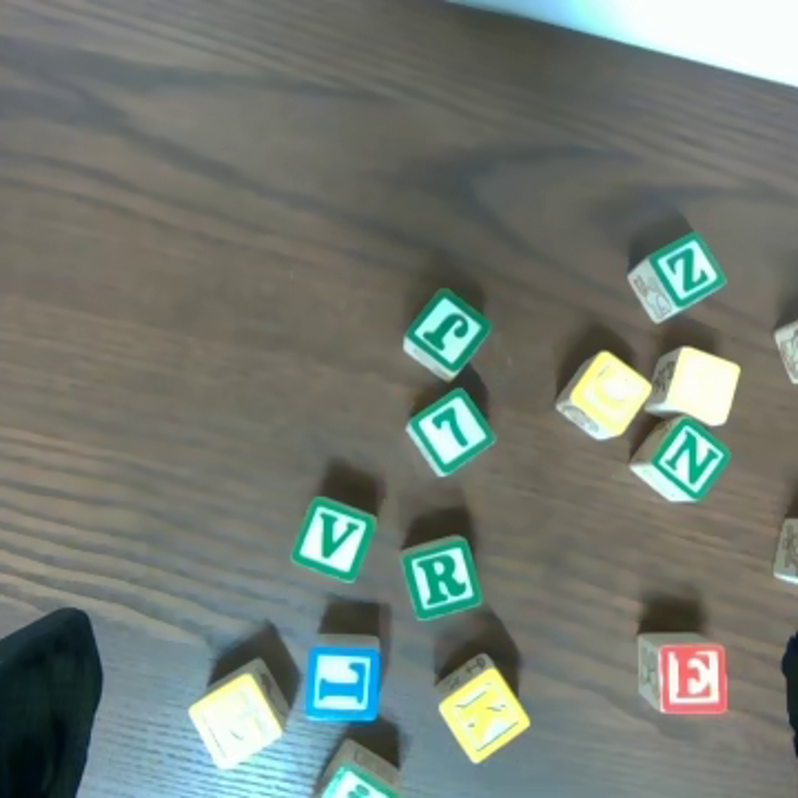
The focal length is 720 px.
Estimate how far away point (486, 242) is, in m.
0.37
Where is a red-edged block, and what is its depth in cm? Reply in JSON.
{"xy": [683, 686], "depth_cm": 32.0}
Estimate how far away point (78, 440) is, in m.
0.34
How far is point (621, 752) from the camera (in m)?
0.34
